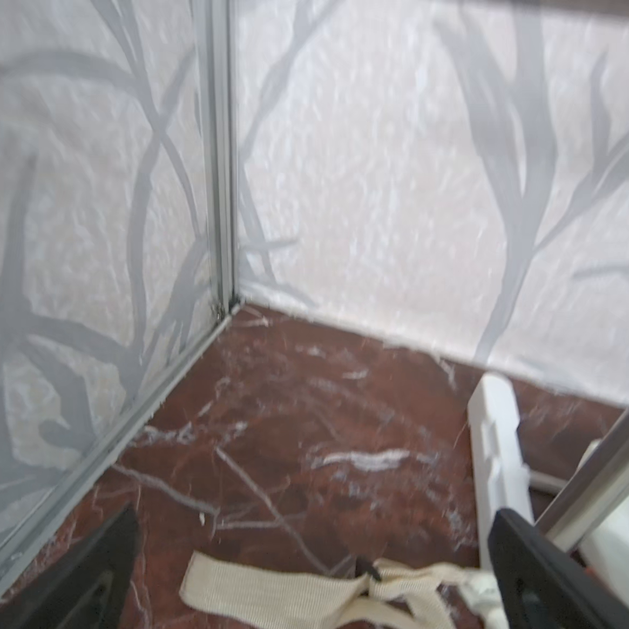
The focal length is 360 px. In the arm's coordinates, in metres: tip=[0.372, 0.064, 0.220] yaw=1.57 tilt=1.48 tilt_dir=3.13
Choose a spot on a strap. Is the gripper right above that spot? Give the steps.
Strap: pixel (298, 606)
Spot straight below the gripper: below the image
Offset right in the image ≈ 0.015 m
Offset up in the image ≈ 0.053 m
Image right, in the arm's axes = (cos(yaw), sin(yaw)) = (cos(1.57), sin(1.57)) = (0.001, 1.000)
Image up, in the arm's axes = (-sin(yaw), cos(yaw)) = (-1.000, 0.001)
Move = offset right · image right + offset up · image up = 0.015 · (0.001, 1.000) + 0.053 · (-1.000, 0.001) = (-0.053, 0.015) m
New position = tip + move = (0.372, 0.064) + (-0.053, 0.015) = (0.319, 0.079) m
Distance to move = √((-0.053)² + 0.015²) = 0.055 m
Lined up (within 0.02 m)? 0.055 ≥ 0.02, so no
